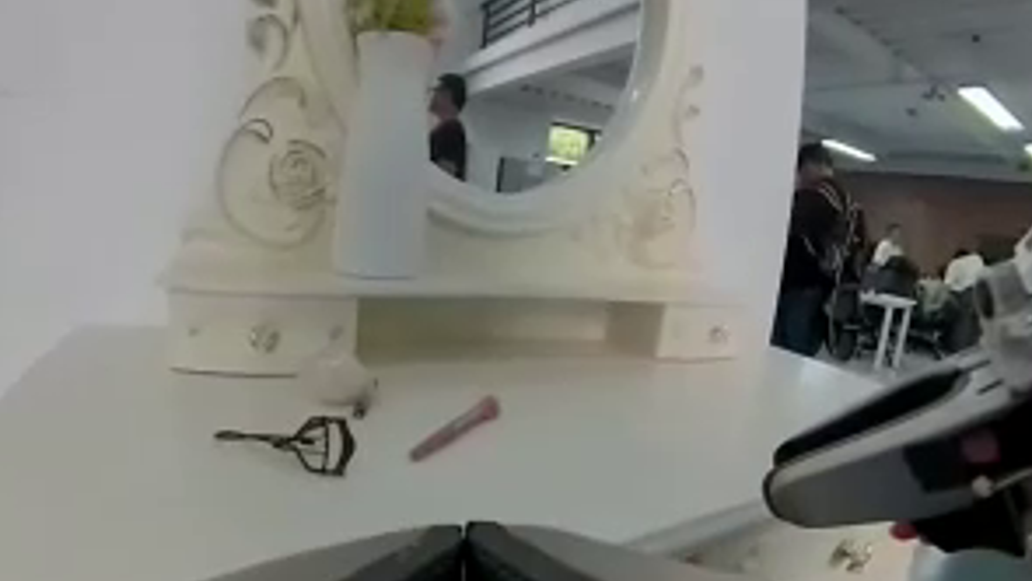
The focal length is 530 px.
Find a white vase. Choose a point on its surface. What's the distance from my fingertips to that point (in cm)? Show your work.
Where the fingertips would meet: pixel (499, 524), depth ≈ 11.0 cm
White vase: pixel (379, 239), depth ≈ 50.4 cm
Forward = object depth - fingertip depth = 50.4 - 11.0 = 39.4 cm
Right of the fingertips ≈ -8.9 cm
Down from the fingertips ≈ -9.4 cm
Straight-line distance = sqrt(forward^2 + right^2 + down^2) = sqrt(39.4^2 + (-8.9)^2 + (-9.4)^2) = 41.5 cm
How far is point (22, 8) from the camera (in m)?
0.432
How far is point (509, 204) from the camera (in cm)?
64.9
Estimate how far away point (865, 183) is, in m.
5.019
